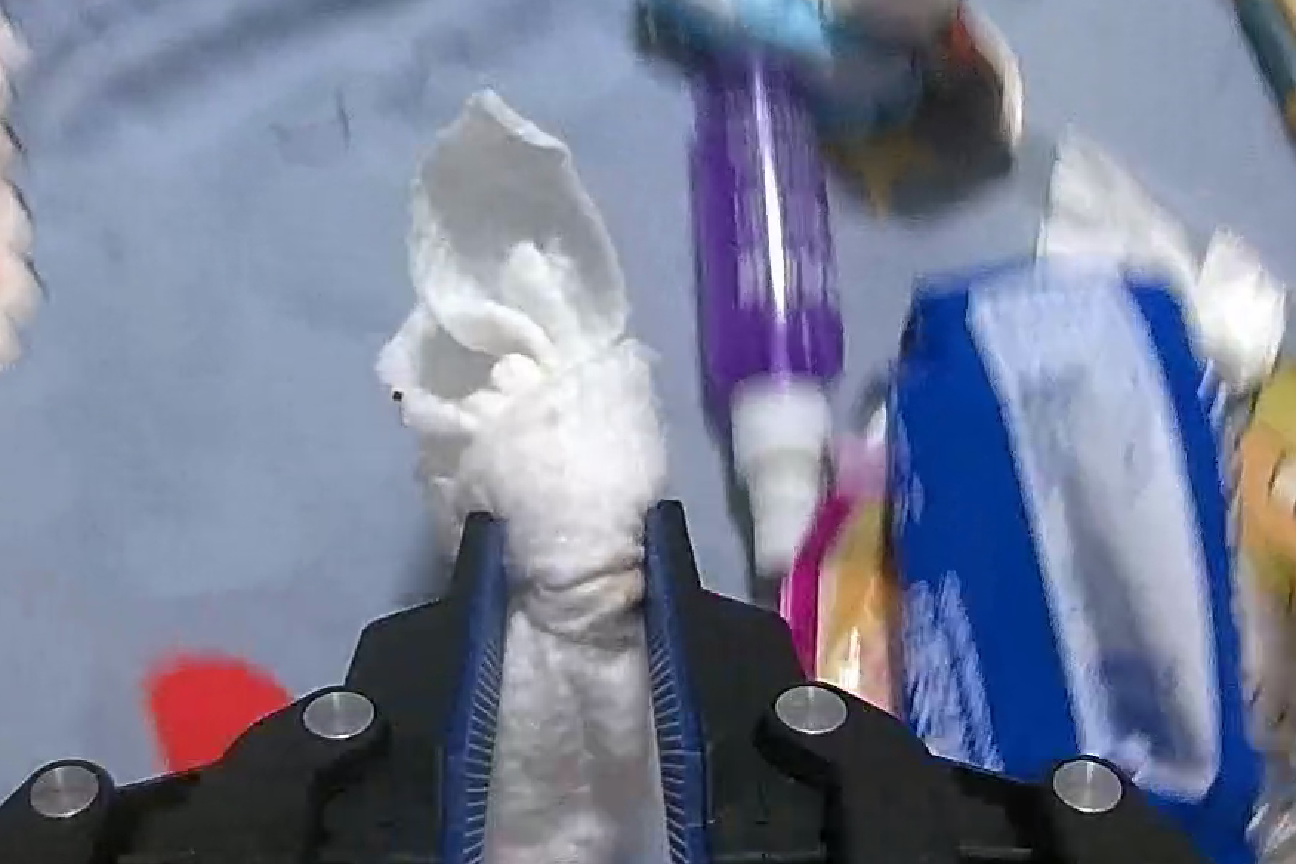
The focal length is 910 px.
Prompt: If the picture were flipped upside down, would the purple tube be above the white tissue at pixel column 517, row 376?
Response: No

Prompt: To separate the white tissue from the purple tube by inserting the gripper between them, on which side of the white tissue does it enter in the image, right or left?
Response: Right

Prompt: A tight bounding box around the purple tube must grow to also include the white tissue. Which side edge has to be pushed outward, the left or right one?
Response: Left

